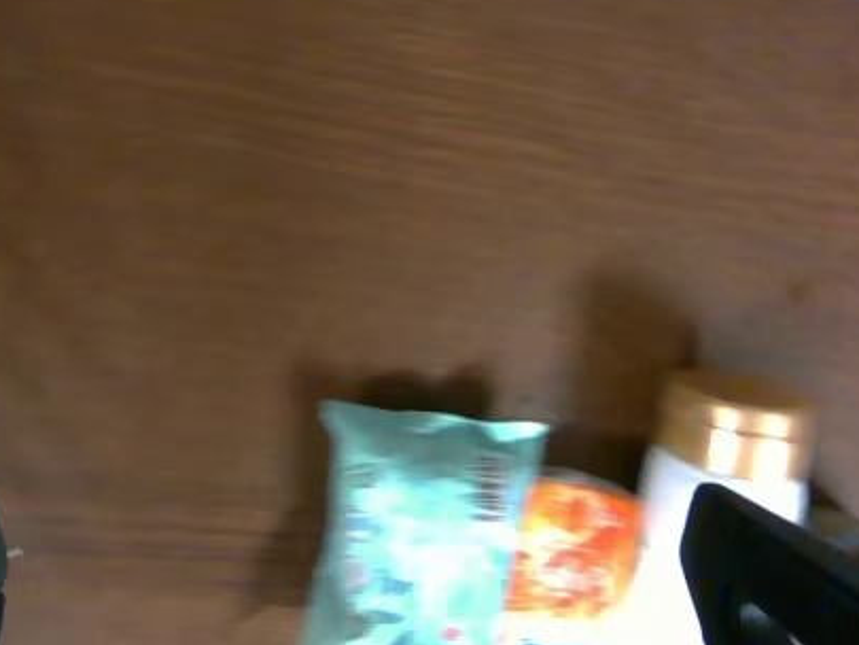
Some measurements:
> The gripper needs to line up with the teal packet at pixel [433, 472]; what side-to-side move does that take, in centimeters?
3.1 right
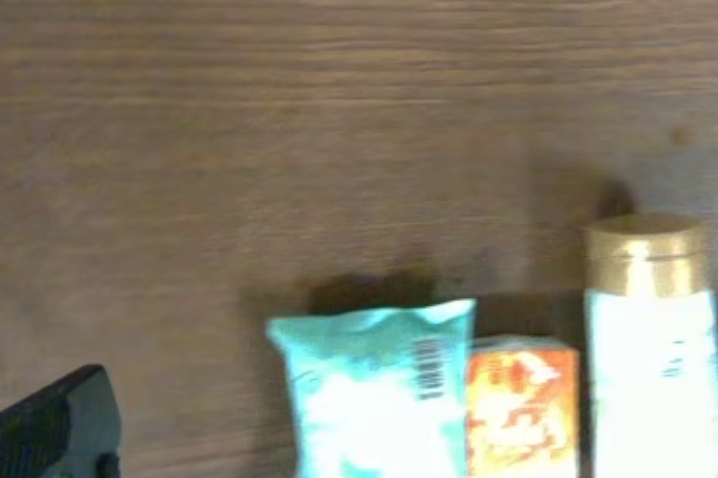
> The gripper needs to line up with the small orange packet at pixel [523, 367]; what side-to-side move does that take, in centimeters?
4.0 right
